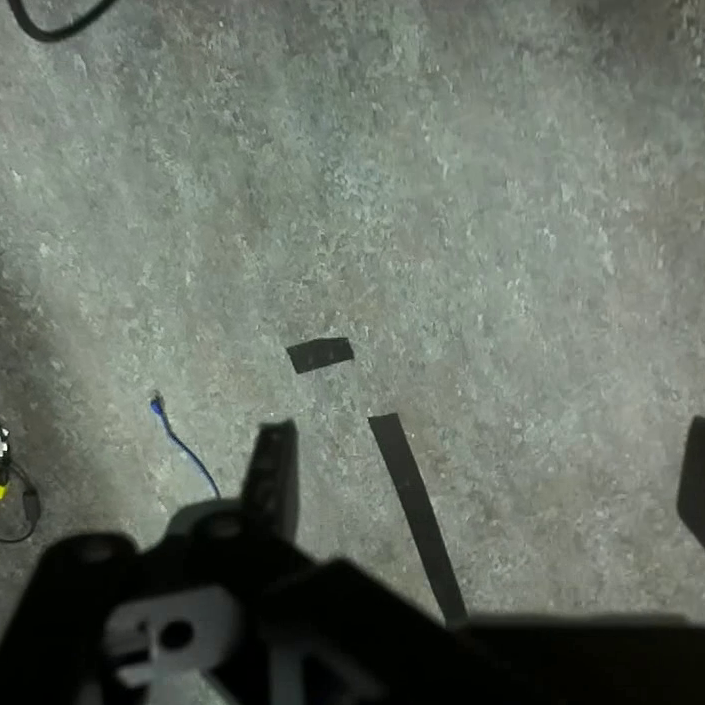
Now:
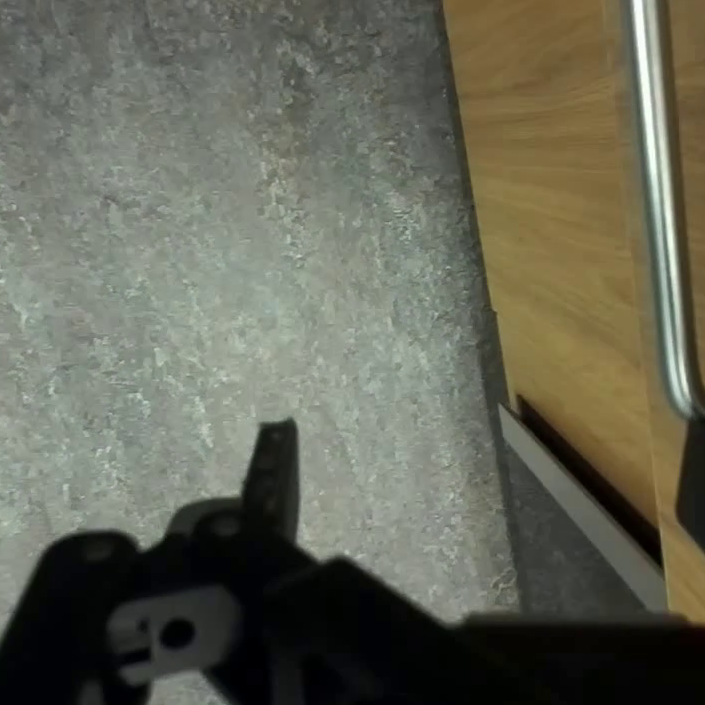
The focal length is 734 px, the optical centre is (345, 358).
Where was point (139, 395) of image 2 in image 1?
[546, 230]
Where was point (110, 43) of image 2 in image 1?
out of view
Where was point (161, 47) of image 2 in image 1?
out of view
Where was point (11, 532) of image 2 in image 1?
[434, 358]
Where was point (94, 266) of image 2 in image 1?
[508, 113]
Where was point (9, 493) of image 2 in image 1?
[432, 325]
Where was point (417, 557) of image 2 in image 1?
out of view
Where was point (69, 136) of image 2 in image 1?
out of view
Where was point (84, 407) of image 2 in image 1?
[496, 245]
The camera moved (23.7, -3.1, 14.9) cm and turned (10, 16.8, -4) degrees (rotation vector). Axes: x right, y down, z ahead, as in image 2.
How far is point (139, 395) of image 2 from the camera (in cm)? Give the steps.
Same point in image 1: (546, 230)
Lens distortion: small
With the camera's turn undone = (546, 230) rotated by (-10, -16.8, 4) degrees = (328, 369)
Disparity in x = 328 - 139 = 189 px
Pixels from centre = 328 - 345 = -17 px
Depth = (focal length · move right - pixels from centre · move ahead) / disparity = (734 · 23.7 - (-17) · 14.9) / 189 = (17395.8 - (-253.3)) / 189 = 17649.1 / 189 = 93.4 cm
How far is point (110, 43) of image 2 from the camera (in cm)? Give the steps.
Same point in image 1: out of view, so can't triangulate
Depth ≈ 81.7 cm
